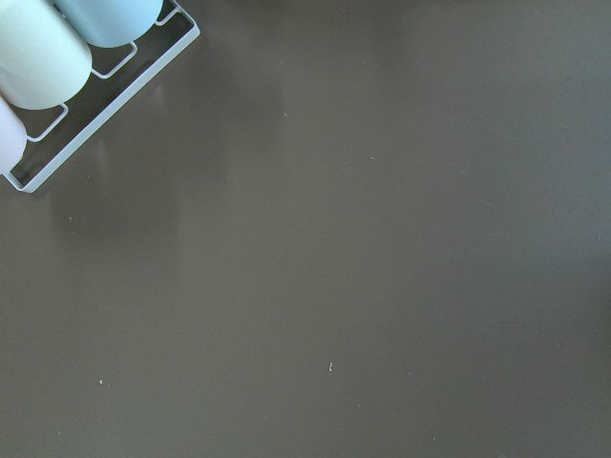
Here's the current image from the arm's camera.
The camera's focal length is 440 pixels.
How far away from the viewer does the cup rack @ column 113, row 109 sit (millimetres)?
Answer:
424 millimetres
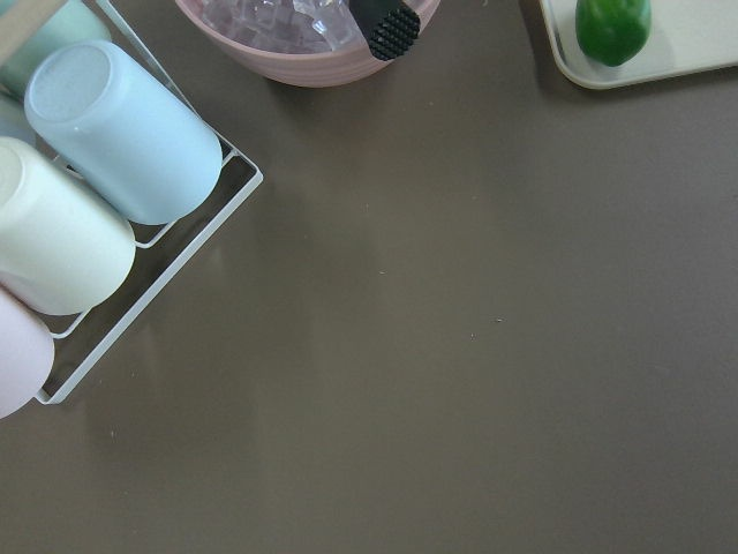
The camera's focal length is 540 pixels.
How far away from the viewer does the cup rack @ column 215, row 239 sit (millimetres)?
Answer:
407 millimetres
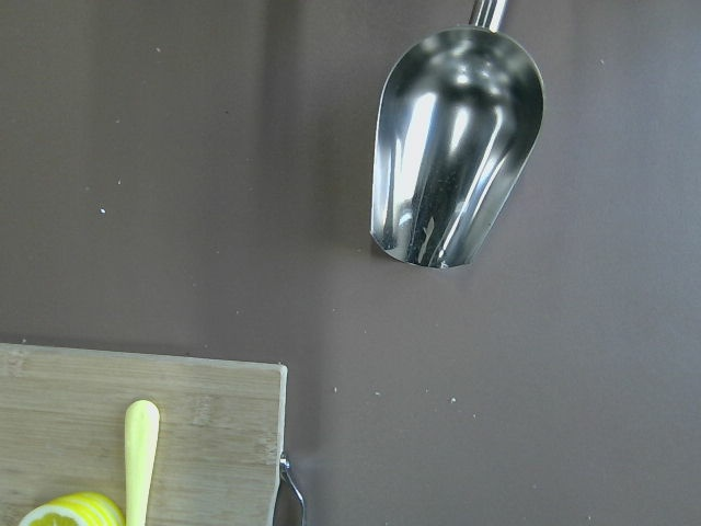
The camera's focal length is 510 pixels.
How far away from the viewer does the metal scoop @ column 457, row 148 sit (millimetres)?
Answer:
316 millimetres
